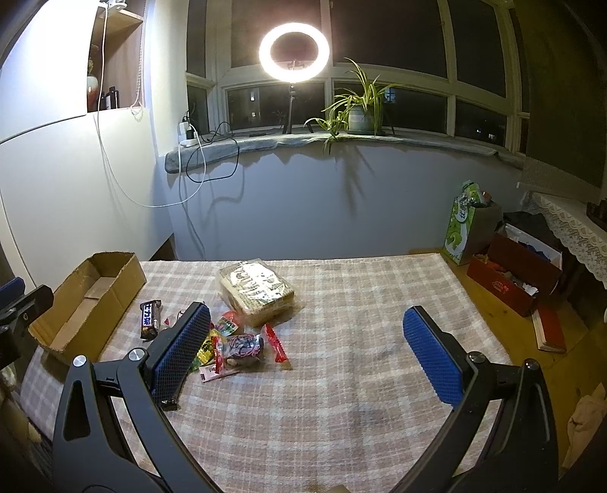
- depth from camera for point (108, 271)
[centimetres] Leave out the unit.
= 38.2
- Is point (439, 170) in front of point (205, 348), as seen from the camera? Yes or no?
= No
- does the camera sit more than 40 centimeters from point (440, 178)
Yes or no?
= Yes
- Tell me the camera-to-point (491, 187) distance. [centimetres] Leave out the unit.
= 73.5
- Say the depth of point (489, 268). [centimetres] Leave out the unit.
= 61.3
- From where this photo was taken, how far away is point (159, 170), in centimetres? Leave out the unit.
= 72.5
